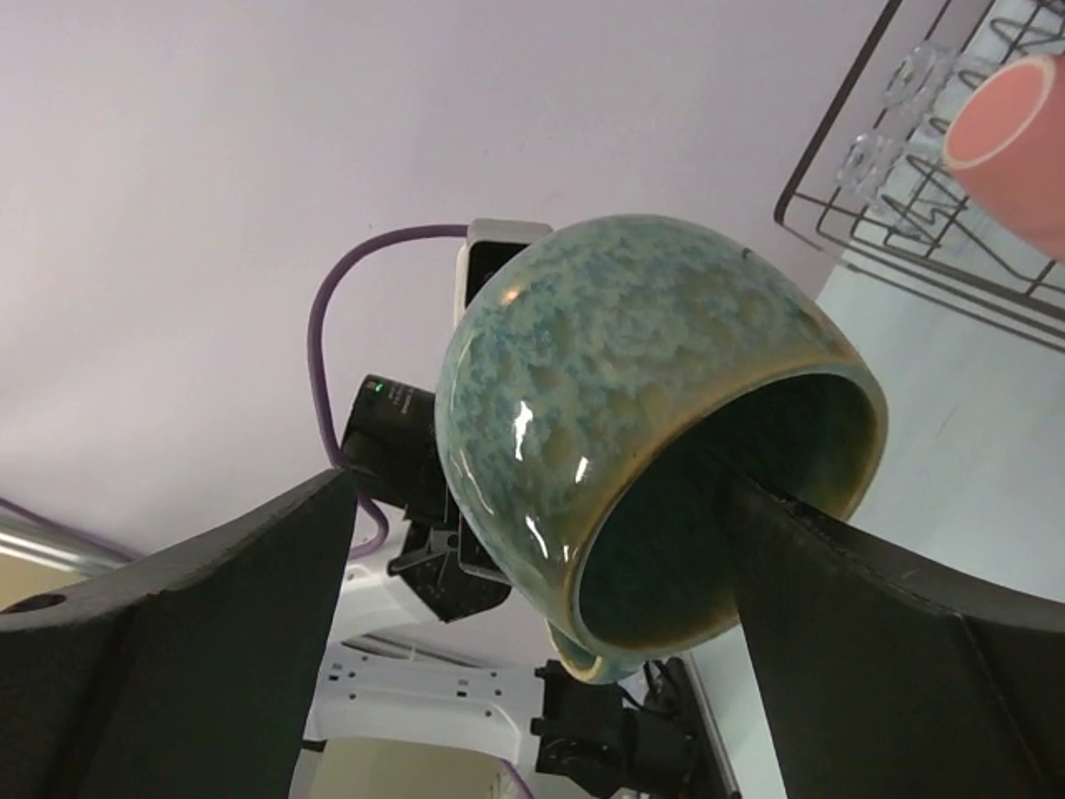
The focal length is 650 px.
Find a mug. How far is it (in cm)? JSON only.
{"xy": [638, 358], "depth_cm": 12.2}
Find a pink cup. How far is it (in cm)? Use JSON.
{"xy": [1004, 145], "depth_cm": 30.1}
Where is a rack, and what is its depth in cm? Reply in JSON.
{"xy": [934, 248], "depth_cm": 49.3}
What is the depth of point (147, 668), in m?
0.07
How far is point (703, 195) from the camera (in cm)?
69.1
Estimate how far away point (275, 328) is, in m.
0.73
